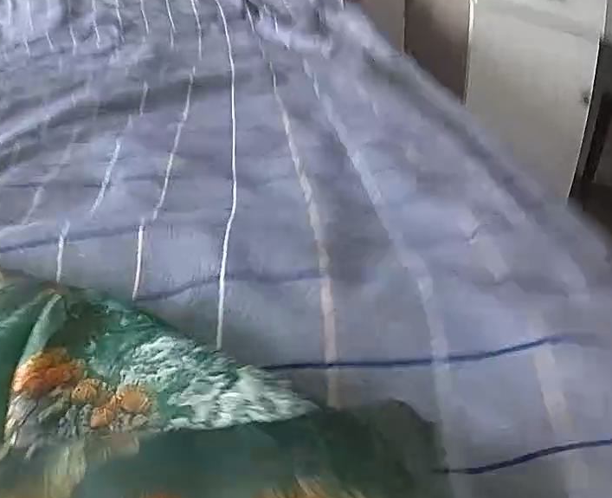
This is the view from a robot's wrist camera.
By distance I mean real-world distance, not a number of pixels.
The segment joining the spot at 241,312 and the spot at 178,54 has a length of 66.1 centimetres.
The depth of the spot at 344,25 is 91.4 centimetres.
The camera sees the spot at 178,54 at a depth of 79.1 centimetres.
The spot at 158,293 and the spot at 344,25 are 80.1 centimetres apart.
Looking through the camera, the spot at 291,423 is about 16.3 centimetres away.
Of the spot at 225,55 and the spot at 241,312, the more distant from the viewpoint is the spot at 225,55.
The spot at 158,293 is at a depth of 26.1 centimetres.
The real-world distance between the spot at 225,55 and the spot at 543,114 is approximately 98.7 centimetres.
